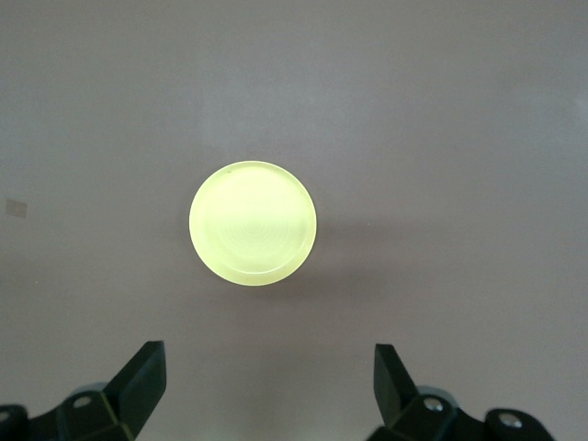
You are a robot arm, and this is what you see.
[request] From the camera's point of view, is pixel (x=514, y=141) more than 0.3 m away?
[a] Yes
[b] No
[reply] [a]
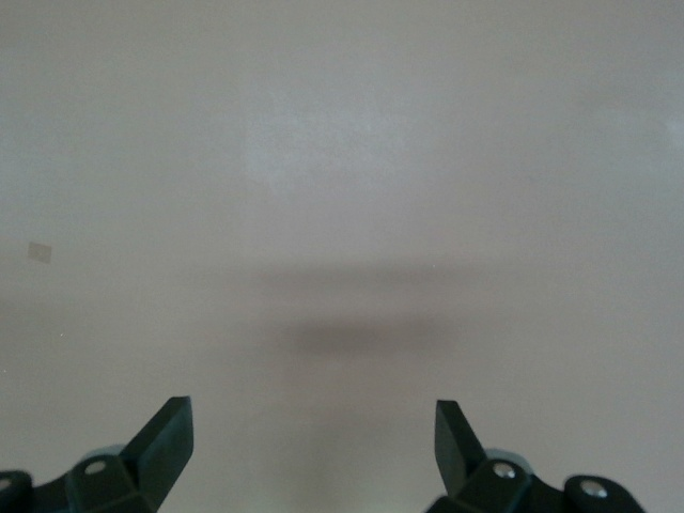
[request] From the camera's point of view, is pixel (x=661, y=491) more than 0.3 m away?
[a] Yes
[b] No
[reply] [a]
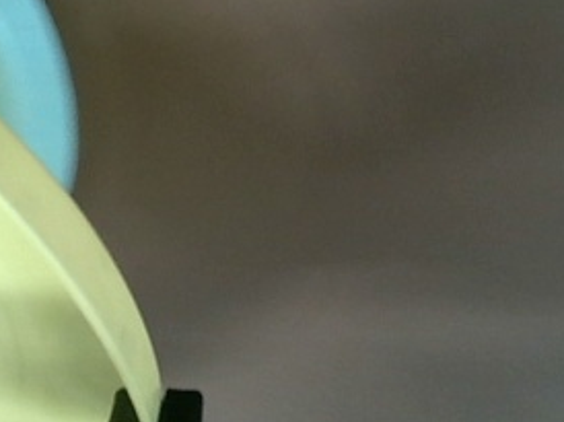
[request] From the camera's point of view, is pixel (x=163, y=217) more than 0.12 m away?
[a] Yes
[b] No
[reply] [a]
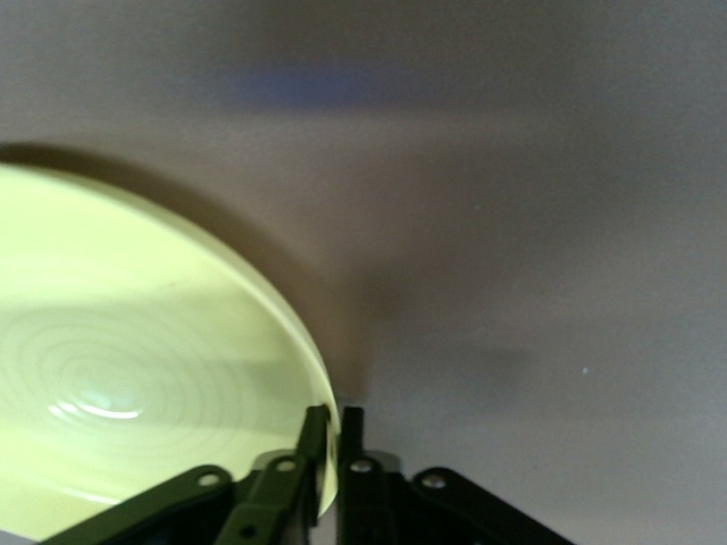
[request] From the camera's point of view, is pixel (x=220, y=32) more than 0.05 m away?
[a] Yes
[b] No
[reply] [a]
